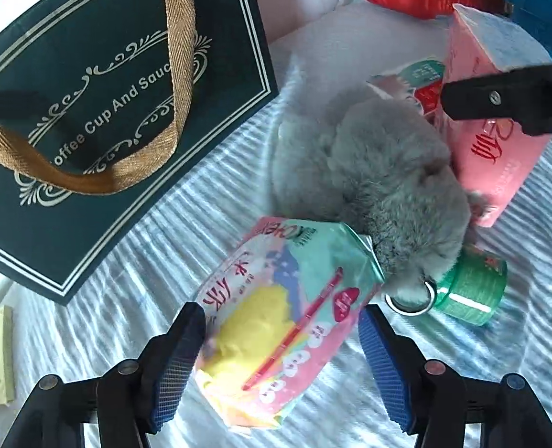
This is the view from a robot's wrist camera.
(1) what is distance of the spot at pixel [355, 349] to the camera
Solution: I'd estimate 14.6 cm.
(2) closest to cam between the pastel packet @ [285, 325] and the spot at pixel [486, 233]?
Solution: That would be the pastel packet @ [285, 325].
(3) Which object, the spot at pixel [439, 188] or the spot at pixel [379, 344], has more distance to the camera?
Solution: My answer is the spot at pixel [439, 188].
(4) How far into the scene is the spot at pixel [356, 239], counting from the camera?
Solution: 11.5 cm.
(5) Straight-line distance, the spot at pixel [81, 115] to the pastel packet @ [285, 325]?
Solution: I get 16.4 cm.
